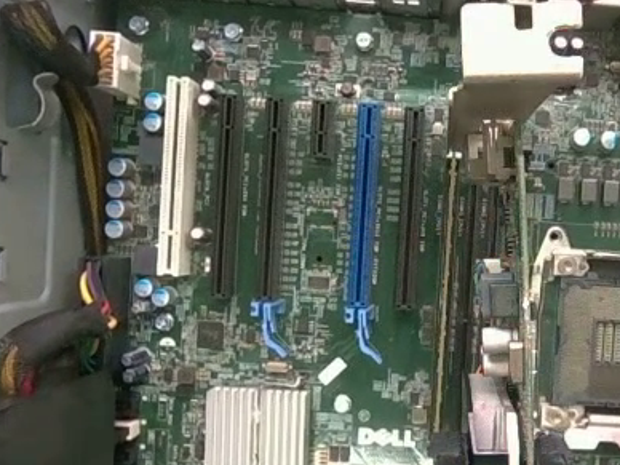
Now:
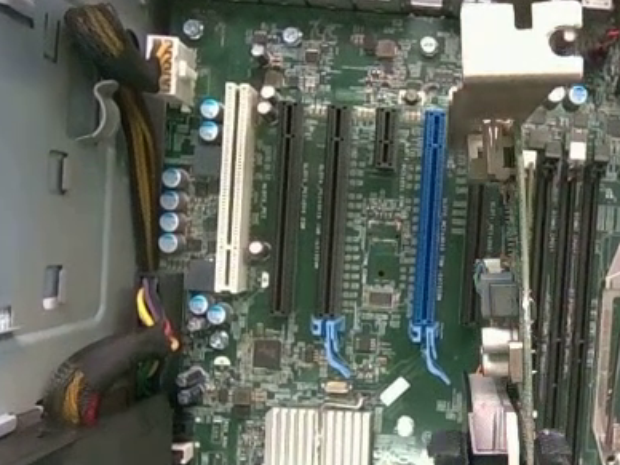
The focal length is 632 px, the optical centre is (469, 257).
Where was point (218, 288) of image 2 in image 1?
[160, 272]
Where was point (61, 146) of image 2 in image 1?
[1, 134]
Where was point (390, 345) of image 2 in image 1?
[328, 327]
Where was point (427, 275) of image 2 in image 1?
[360, 260]
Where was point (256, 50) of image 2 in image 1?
[197, 45]
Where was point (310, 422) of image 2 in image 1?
[250, 400]
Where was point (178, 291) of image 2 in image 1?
[124, 275]
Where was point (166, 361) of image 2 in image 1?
[107, 340]
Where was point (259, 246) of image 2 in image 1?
[200, 232]
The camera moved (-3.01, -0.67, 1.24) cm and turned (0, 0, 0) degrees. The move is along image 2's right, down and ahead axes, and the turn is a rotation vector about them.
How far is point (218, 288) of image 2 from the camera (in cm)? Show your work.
In image 1: (160, 272)
Lens distortion: small
Corrected for the turn = (160, 272) rotated by (0, 0, 0) degrees = (160, 272)
Disparity in x = 160 - 218 = -58 px
Pixels from centre = 160 - 469 = -309 px
Depth = (focal length · move right - pixels from centre · move ahead) / disparity = (632 · (-3.01) - (-309) · 1.24) / (-58) = (-1902.32 - (-383.16)) / (-58) = -1519.16 / (-58) = 26.2 cm
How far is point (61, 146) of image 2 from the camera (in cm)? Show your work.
In image 1: (1, 134)
Lens distortion: too large to triangulate
Estimated depth ≈ 20.9 cm
